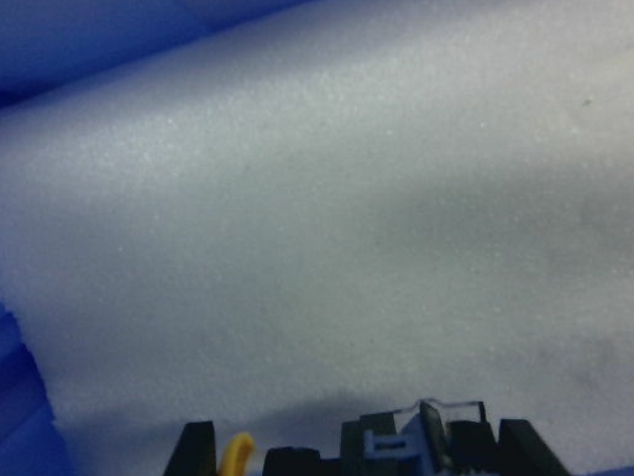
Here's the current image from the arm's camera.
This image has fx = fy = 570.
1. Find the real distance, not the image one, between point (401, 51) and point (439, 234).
5.6cm
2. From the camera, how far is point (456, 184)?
17.5cm
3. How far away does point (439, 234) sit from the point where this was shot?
17.8cm
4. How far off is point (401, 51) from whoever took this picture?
16.8cm
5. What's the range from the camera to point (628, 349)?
18.5cm
